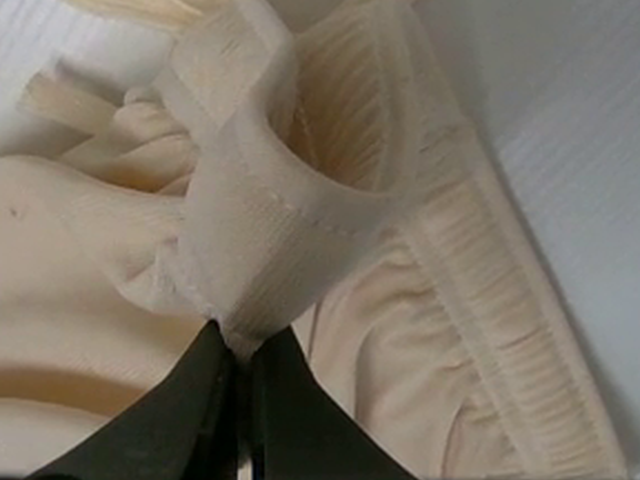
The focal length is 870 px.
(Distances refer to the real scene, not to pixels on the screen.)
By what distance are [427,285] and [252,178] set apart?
13.2cm

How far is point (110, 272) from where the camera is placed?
252mm

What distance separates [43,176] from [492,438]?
161mm

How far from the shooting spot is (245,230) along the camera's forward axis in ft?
0.446

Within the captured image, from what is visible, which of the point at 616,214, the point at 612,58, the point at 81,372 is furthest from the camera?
the point at 81,372

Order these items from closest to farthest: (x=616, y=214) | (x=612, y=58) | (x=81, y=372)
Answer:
(x=612, y=58) → (x=616, y=214) → (x=81, y=372)

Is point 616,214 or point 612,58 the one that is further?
point 616,214

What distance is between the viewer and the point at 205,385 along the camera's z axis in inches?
4.13

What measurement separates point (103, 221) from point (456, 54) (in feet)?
0.353

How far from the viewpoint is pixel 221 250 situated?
0.139 metres

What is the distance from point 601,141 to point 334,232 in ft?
0.428

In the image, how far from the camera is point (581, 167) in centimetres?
24.4

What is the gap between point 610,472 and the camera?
11.31 inches

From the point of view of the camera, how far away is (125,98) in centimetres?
24.4

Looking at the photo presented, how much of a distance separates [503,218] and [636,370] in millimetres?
73

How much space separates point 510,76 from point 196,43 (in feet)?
0.273

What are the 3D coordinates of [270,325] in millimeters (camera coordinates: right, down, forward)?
(-8, 13, 135)

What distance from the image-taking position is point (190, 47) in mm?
227

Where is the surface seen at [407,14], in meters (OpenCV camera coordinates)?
(0.022, -0.057, 0.218)

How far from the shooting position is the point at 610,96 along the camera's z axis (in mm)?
232

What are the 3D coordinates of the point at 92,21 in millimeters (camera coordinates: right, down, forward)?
(-63, -60, 237)

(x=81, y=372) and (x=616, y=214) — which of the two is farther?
(x=81, y=372)
